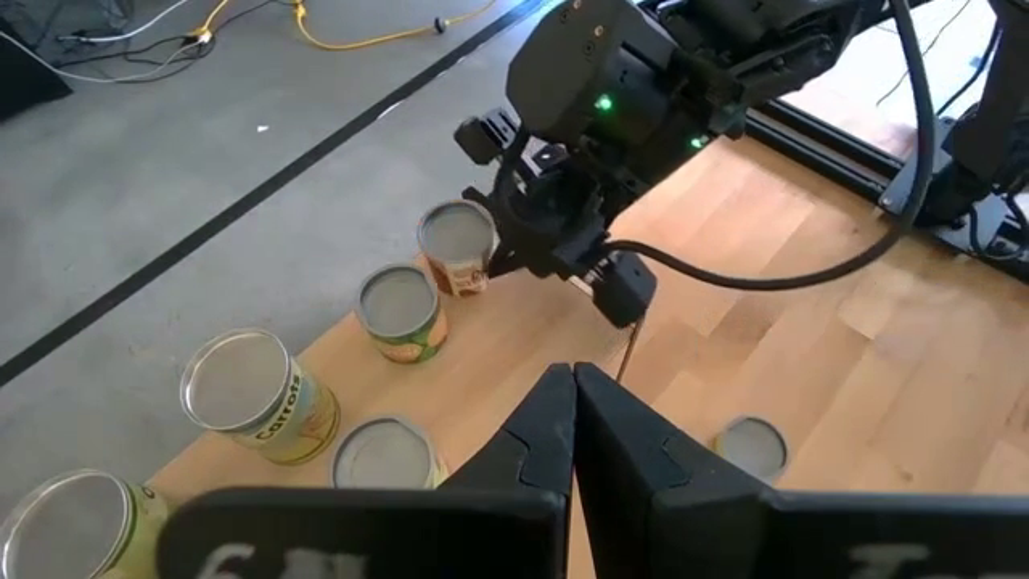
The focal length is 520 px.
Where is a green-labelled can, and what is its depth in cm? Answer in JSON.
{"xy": [402, 316], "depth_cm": 40.2}
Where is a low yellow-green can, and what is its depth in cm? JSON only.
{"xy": [84, 525], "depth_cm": 29.4}
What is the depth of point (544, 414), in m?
0.080
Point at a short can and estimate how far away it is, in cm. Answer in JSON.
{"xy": [251, 396], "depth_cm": 32.8}
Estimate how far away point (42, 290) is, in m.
1.696
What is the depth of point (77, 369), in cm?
154.8
